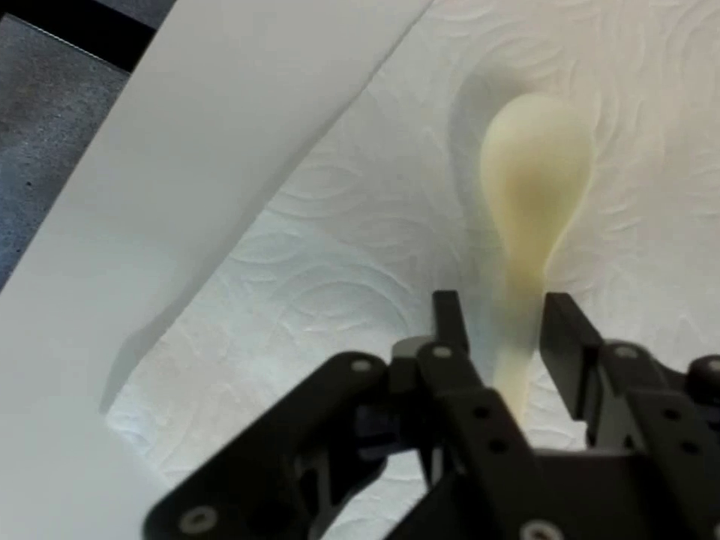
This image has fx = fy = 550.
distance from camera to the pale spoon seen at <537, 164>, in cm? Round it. 18 cm
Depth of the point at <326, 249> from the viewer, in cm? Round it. 18 cm
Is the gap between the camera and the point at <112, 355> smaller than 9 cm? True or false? false
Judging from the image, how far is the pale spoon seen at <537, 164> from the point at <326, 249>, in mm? 74 mm
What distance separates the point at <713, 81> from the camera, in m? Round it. 0.18 m
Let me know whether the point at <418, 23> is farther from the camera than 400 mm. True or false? false
